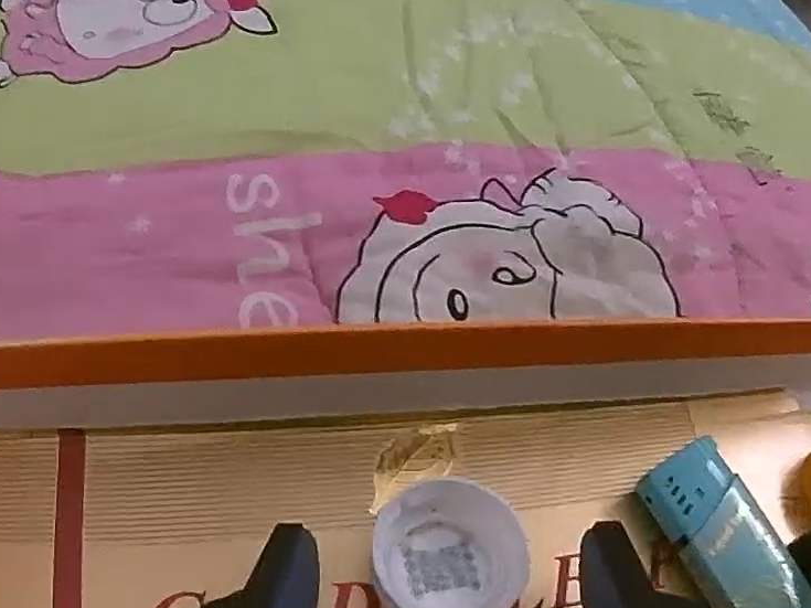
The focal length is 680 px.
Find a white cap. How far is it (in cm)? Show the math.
Pixel: (452, 560)
Edges: (371, 556), (530, 556)
Size in the image = 530 − 371 = 159 px
Physical size ≈ 3.1 cm
Distance from the camera = focal length × physical size / size in the image = 680 × 3.1 / 159 = 13.3 cm
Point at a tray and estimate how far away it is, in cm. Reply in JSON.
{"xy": [418, 345], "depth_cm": 12.7}
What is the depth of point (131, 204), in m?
0.168
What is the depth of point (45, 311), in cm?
14.4
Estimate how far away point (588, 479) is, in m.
0.149
